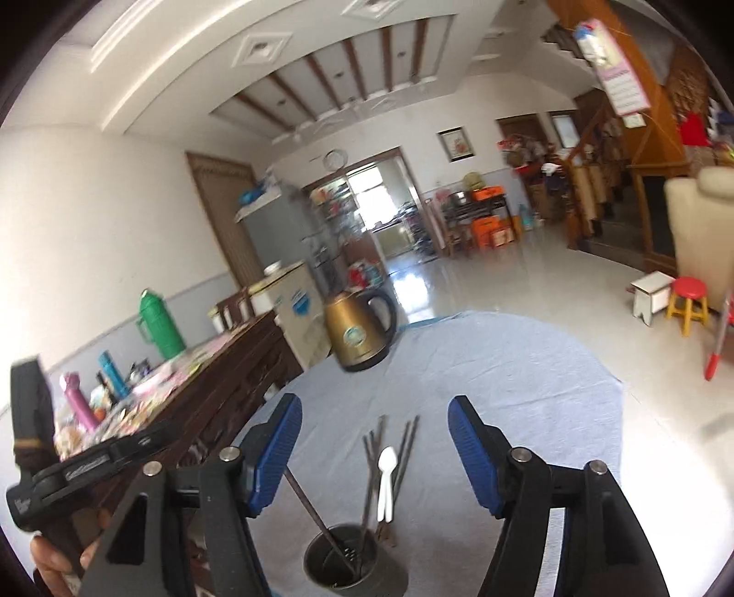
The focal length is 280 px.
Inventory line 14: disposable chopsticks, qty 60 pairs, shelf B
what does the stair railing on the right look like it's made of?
Wood
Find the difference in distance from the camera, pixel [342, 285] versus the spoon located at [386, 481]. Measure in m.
Roughly 3.29 metres.
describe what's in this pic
A two-jawed gripper with blue pads faces a cloth-covered table holding a gold and black kettle, a dark cup with sticks in it, more sticks and a white spoon, with a large tiled room behind.
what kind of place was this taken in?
It's inside a home, in a big open room with a shiny floor and a staircase.
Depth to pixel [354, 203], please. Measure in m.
Roughly 4.42 metres.
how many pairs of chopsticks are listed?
60 pairs
